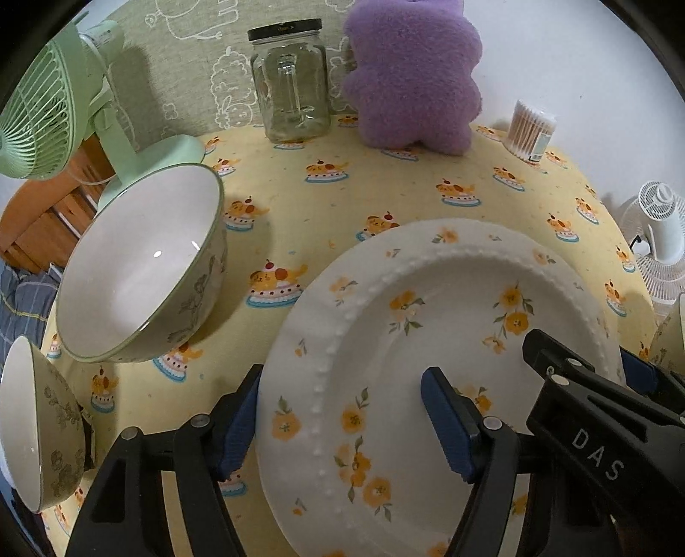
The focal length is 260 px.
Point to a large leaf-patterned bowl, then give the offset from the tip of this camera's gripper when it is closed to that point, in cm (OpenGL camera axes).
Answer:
[141, 266], offset (-14.0, 5.7, -1.0)

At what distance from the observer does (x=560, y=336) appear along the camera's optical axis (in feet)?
0.388

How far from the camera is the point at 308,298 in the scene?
0.391 feet

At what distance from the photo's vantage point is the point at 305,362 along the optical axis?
0.347 ft

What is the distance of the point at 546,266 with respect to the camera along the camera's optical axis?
4.88 inches

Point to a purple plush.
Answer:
(411, 73)

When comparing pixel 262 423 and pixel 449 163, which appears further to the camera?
pixel 449 163

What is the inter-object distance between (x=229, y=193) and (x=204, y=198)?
10.5cm

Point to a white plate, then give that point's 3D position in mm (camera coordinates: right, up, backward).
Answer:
[428,326], at (44, -14, -133)

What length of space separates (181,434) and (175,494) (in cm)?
9.4

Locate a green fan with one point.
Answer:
[39, 120]

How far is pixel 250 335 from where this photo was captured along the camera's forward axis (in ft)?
0.480

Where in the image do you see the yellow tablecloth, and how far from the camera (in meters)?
[300,202], 0.196 meters

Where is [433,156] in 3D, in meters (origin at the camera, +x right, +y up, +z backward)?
(0.089, 0.144, -0.227)

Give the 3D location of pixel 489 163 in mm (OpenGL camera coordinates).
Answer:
(156, 146, -225)

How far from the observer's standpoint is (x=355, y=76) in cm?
18.4

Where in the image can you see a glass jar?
(291, 86)

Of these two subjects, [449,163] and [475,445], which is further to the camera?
[449,163]

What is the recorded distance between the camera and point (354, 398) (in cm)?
11.2

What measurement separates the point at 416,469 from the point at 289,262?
14.3 cm

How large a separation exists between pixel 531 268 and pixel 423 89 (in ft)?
0.577

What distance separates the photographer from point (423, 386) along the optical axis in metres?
0.113

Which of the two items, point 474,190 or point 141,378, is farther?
point 474,190
